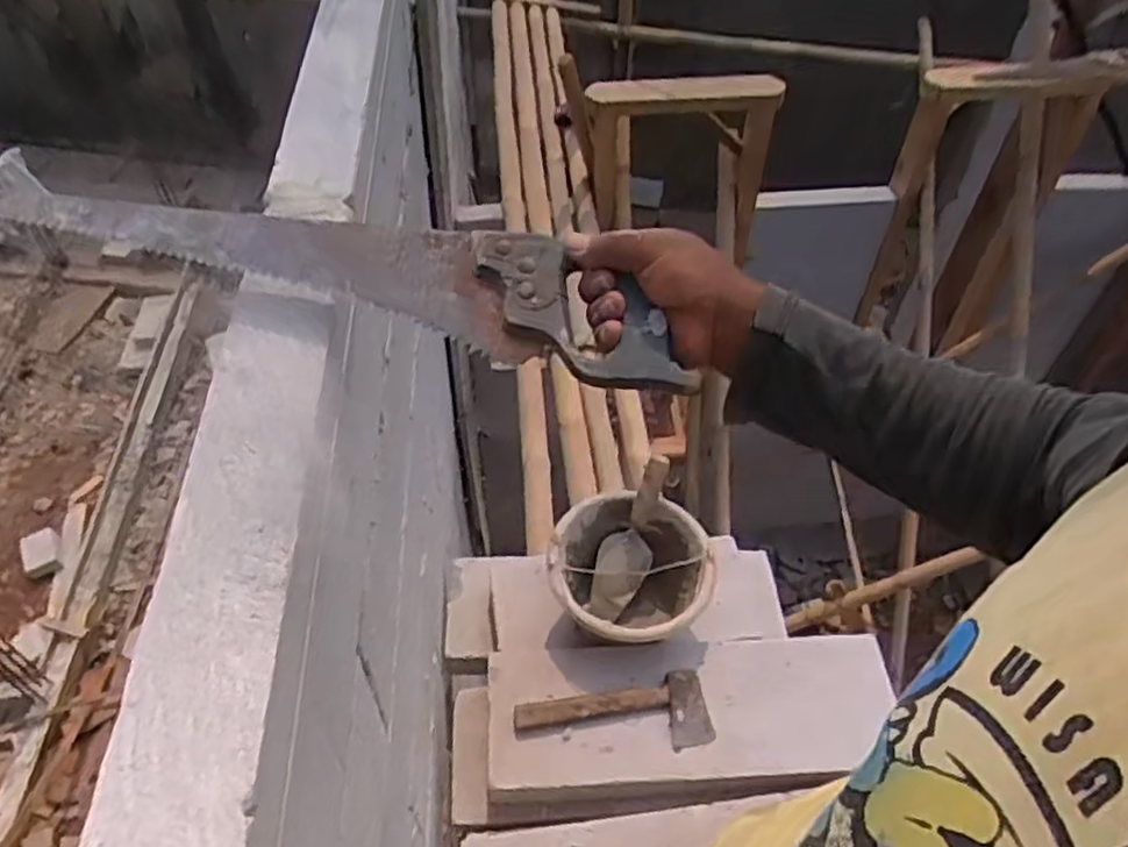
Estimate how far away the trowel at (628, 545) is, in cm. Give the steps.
Opposite edges: (650, 457), (617, 620)
Real span: about 26.7 cm
Span in pixels = sqrt((650 - 617)^2 + (620 - 457)^2) = 166 px
Focal length: about 790 px
Distance = focal length * real span / span in pixels = 790 * 26.7 / 166 = 127.1 cm
